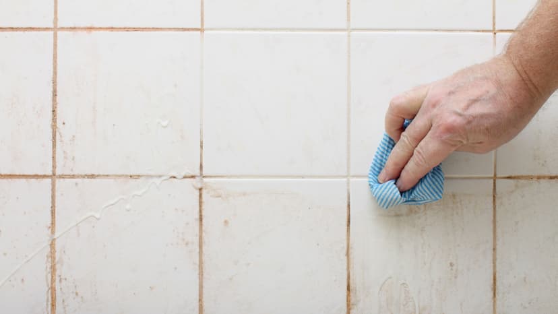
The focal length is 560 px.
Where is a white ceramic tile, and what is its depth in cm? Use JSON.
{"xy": [275, 104], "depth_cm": 58.9}
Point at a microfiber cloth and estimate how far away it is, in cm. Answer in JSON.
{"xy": [389, 187], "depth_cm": 56.1}
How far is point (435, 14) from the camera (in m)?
0.587
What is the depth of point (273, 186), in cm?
58.9
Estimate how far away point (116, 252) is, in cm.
58.7
